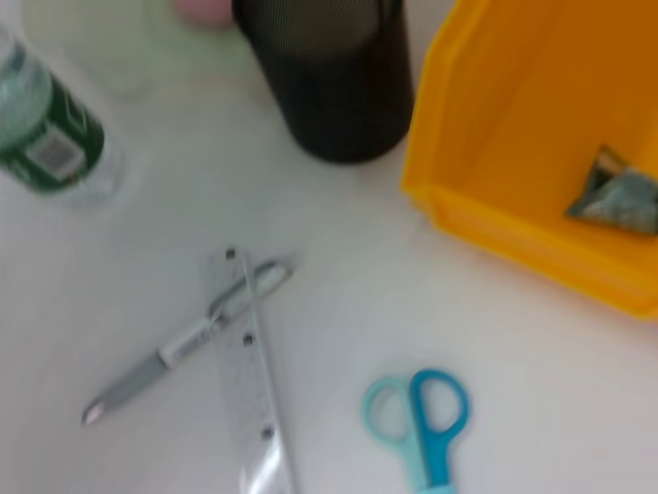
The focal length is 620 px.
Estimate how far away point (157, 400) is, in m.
0.333
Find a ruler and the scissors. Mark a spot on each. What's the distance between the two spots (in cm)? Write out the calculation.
Ruler: pixel (241, 345), depth ≈ 33.7 cm
Scissors: pixel (424, 445), depth ≈ 29.7 cm
Gap across the image ≈ 10.2 cm
Depth gap = 33.7 - 29.7 = 4.0 cm
Total distance = √(gap across the image² + depth gap²) = √(10.2² + 4.0²) = 11.0 cm
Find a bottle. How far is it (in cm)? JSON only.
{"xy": [58, 149], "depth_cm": 33.4}
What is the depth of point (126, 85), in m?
0.418
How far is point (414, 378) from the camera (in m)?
0.312
